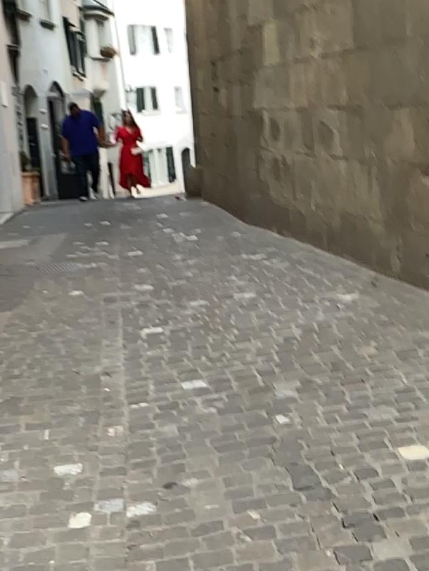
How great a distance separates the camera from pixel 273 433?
3.86 metres

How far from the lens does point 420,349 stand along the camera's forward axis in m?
4.56

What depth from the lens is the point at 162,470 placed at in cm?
368

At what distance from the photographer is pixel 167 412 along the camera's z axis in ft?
14.0
